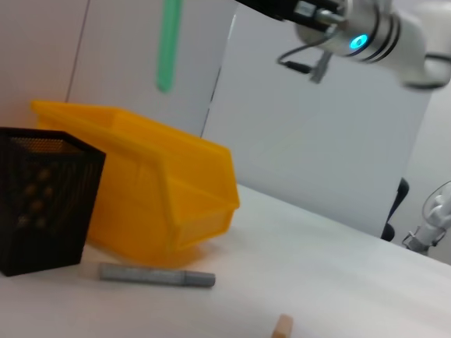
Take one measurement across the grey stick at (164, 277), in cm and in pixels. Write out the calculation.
Real span ~ 11.3 cm
Edge pixels: (98, 271), (215, 282)
Span in pixels = sqrt((215 - 98)**2 + (282 - 271)**2) = 118 px
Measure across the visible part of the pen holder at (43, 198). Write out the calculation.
Real span ~ 13.0 cm
Edge pixels: (52, 131), (52, 268)
Span in pixels = 268 - 131 = 137 px
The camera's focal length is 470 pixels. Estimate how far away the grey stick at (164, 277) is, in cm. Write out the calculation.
Depth = focal length * real span / span in pixels = 470 * 11.3 / 118 = 45.0 cm
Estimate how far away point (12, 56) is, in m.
0.513
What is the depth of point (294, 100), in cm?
92.8
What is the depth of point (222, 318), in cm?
42.8
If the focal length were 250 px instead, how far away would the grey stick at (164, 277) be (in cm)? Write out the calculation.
Depth = focal length * real span / span in pixels = 250 * 11.3 / 118 = 23.9 cm
